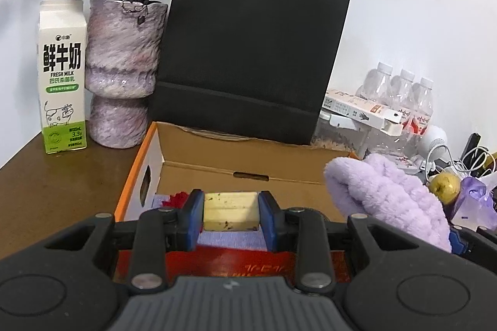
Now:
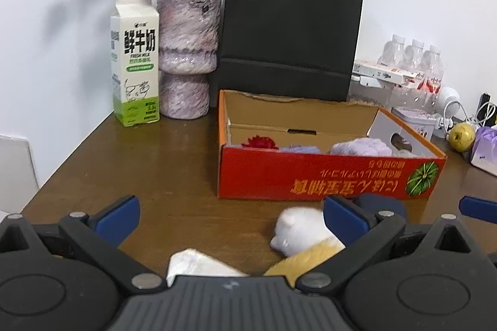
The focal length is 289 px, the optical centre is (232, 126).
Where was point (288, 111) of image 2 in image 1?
[235, 151]
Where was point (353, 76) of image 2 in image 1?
[323, 113]
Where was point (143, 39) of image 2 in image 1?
[66, 55]
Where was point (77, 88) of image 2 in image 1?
[16, 95]
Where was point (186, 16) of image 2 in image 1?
[117, 27]
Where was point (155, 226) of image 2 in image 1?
hidden
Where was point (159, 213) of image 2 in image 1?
hidden
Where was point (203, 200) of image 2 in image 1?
hidden
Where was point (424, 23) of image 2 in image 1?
[417, 51]
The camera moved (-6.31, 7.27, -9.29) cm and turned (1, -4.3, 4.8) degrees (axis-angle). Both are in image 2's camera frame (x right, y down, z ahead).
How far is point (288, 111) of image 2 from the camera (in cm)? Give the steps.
Same point in image 1: (235, 151)
Lens distortion: small
Without the rotation = (235, 151) rotated by (-1, 4.3, -4.8) degrees = (259, 155)
Disparity in y = 155 − 111 = 44 px
Pixels from centre = 155 − 126 = 29 px
Depth = (focal length × move down − pixels from centre × move ahead) ÷ disparity = (289 × 7.27 − 29 × (-9.29)) ÷ 44 = (2101.03 − (-269.41)) ÷ 44 = 2370.44 ÷ 44 = 53.9 cm
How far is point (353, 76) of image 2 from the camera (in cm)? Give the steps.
Same point in image 1: (323, 113)
Lens distortion: too large to triangulate
Depth ≈ 53.1 cm
